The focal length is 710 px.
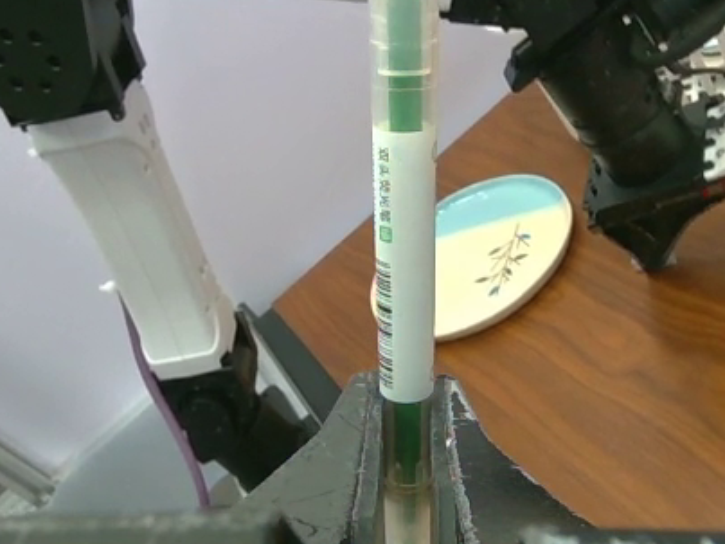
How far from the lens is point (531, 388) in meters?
0.509

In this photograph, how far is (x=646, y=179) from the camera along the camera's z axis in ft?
1.398

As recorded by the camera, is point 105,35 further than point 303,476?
Yes

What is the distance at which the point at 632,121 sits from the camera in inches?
15.83

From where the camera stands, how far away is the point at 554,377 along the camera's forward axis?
1.652 ft

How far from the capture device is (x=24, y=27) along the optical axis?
13.90 inches

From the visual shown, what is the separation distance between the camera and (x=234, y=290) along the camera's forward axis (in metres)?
0.844

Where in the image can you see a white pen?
(403,208)

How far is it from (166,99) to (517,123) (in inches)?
15.00

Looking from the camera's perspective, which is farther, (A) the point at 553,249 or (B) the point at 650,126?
(A) the point at 553,249

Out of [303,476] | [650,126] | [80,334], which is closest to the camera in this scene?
[303,476]

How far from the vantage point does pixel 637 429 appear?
1.420 ft

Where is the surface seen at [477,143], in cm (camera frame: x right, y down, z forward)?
(13.6, -15.0, 83.1)

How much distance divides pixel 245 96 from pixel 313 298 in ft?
0.747

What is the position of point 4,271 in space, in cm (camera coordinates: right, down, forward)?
(-36.1, 0.0, 74.0)

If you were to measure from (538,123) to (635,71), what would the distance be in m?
0.393

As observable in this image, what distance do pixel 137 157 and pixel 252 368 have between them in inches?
7.65

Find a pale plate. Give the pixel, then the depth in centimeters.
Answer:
(501, 249), 63.8 centimeters

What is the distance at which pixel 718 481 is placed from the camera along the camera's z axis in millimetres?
378
